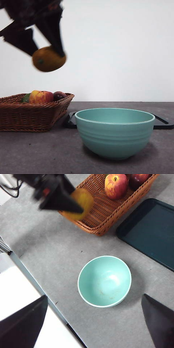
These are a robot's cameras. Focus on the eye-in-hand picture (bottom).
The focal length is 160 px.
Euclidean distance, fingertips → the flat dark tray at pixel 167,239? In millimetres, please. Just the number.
353
